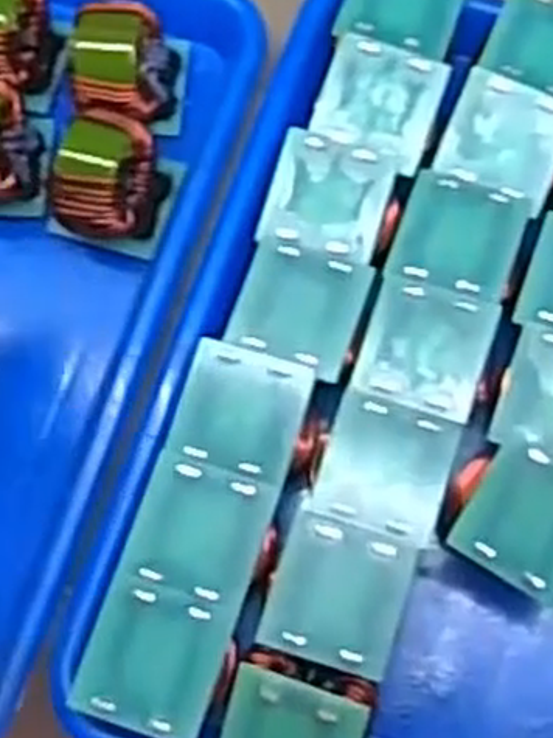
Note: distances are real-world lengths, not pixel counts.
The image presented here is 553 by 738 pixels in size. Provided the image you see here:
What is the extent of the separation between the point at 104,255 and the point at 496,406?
183mm

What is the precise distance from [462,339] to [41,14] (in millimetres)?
233

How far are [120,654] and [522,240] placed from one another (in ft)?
0.682

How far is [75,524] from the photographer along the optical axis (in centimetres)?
43.6

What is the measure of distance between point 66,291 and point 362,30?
0.166 metres

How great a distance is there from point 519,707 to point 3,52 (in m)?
0.329

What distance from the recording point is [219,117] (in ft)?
1.581

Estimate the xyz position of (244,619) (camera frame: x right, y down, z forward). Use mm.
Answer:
(-11, 87, 411)

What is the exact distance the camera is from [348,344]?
0.425m

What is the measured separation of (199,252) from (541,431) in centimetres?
15.1

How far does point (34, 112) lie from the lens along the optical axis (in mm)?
502

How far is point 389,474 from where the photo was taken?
16.25 inches

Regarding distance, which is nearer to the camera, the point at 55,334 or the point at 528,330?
the point at 528,330

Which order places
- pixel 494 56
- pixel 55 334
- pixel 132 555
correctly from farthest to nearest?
pixel 55 334, pixel 494 56, pixel 132 555

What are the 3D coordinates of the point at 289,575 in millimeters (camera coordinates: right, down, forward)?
(5, 71, 406)

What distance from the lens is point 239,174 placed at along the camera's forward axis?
466 millimetres

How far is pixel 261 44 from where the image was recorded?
1.601 ft

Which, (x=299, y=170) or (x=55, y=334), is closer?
(x=299, y=170)

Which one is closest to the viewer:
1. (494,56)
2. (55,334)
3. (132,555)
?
(132,555)

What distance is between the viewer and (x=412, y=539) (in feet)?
1.334

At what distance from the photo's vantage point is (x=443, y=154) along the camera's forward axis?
44.3 centimetres

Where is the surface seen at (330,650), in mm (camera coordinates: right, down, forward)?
(18, 95, 396)

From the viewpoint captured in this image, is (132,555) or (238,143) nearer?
(132,555)
